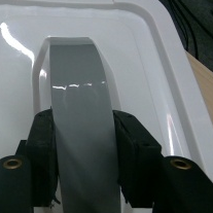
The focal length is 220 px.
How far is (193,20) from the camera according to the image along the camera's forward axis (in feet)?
4.757

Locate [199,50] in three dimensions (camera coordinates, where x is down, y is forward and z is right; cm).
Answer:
(-30.4, 135.3, 49.7)

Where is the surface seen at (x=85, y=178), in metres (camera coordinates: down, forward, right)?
(0.028, 0.087, -0.008)

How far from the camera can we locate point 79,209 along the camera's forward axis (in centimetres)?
8.6

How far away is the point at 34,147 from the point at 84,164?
25 mm

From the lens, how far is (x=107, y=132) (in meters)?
0.092

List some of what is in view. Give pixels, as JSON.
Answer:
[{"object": "grey handle", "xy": [77, 77]}]

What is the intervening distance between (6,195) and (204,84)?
1.157 feet

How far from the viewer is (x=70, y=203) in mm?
84

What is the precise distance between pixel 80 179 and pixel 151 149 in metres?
0.030

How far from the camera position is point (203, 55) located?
53.11 inches

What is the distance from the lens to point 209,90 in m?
0.357

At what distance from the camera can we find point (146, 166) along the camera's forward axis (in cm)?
7.7

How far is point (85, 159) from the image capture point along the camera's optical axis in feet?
0.288
